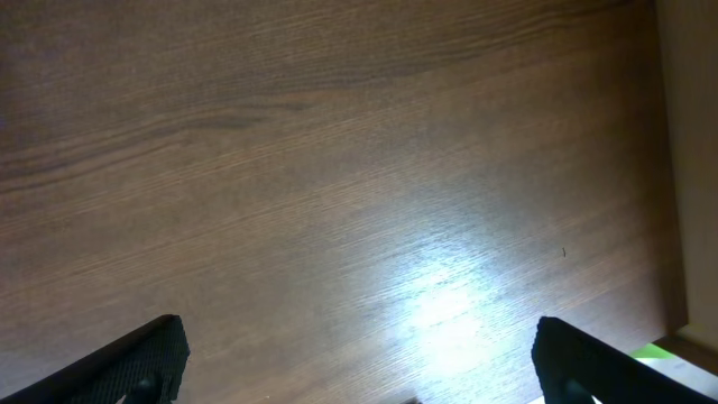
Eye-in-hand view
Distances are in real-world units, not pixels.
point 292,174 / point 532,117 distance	24.6 centimetres
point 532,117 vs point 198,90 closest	point 198,90
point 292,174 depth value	31.5 centimetres
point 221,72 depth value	29.0 centimetres
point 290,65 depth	30.2 centimetres
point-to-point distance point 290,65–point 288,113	3.9 centimetres
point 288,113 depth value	30.7 centimetres
